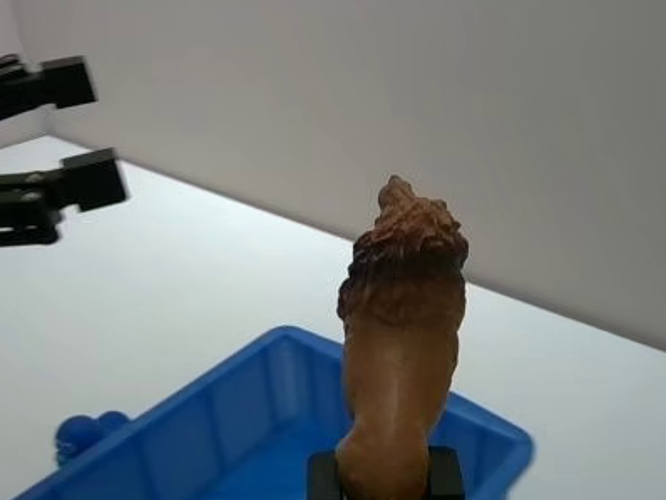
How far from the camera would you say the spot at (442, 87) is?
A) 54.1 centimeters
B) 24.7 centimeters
A
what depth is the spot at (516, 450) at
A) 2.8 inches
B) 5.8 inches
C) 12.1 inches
C
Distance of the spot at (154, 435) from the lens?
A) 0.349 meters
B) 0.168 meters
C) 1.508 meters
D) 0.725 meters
A
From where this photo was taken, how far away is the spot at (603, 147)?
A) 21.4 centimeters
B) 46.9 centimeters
B
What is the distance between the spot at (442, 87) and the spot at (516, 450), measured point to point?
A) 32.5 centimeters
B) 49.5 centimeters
A
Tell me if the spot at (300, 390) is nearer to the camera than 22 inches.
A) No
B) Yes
B
